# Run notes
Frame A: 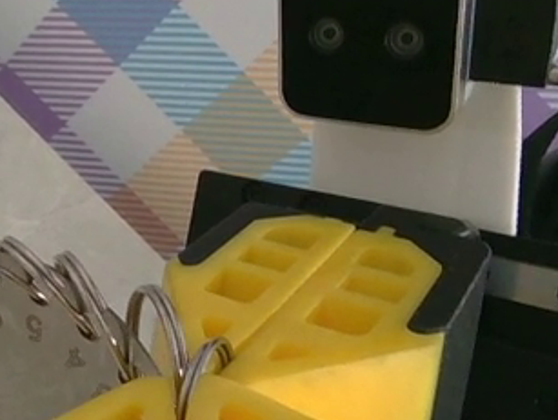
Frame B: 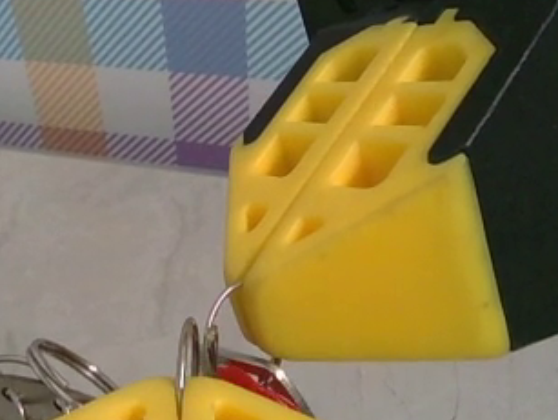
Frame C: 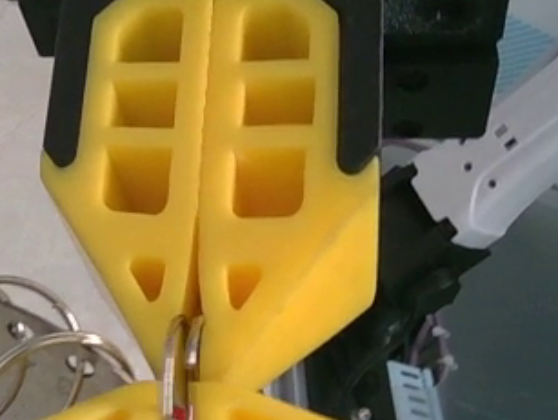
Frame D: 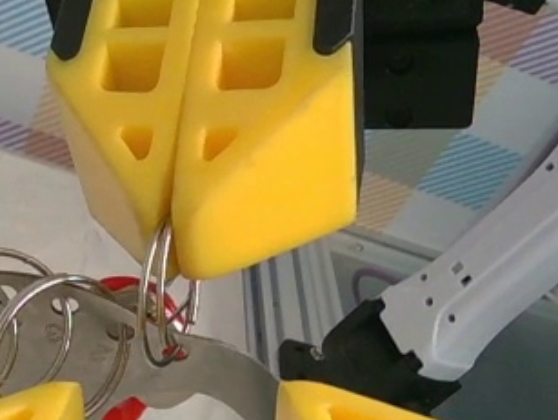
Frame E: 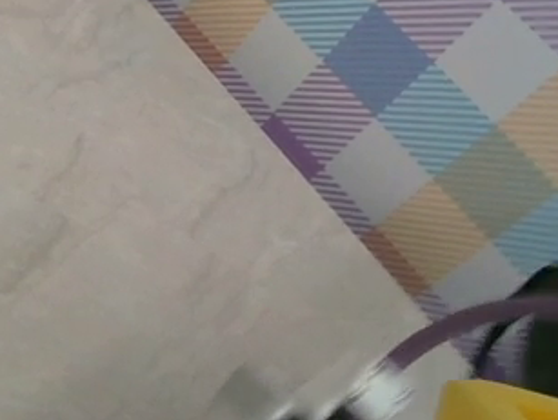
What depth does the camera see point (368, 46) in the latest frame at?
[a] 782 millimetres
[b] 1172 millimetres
[a]
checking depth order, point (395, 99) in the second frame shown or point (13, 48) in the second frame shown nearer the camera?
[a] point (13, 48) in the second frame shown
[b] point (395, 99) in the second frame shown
[b]
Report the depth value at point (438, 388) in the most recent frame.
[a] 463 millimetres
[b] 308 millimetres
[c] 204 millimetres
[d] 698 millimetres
[d]
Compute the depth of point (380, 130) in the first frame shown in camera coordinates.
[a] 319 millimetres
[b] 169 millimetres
[b]
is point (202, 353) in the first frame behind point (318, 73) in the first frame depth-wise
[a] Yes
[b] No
[b]
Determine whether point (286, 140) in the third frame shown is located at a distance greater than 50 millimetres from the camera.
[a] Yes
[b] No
[a]
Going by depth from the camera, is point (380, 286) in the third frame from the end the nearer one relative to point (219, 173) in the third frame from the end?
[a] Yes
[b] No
[b]
